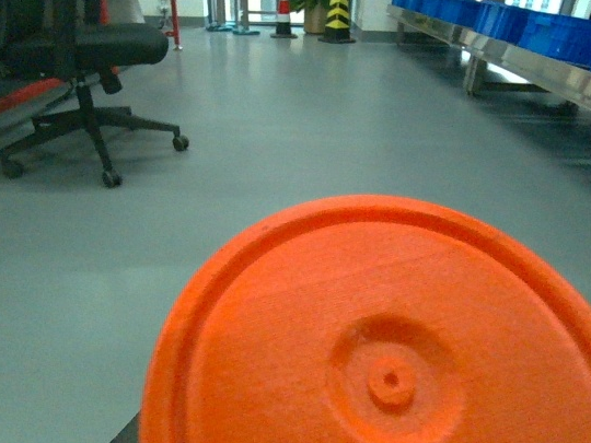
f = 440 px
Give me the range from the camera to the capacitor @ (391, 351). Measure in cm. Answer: 8.7cm
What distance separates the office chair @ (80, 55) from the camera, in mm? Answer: 1327mm
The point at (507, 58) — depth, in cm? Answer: 192.2cm
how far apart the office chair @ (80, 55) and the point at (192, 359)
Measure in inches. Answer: 58.5in
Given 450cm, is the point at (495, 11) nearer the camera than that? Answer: yes
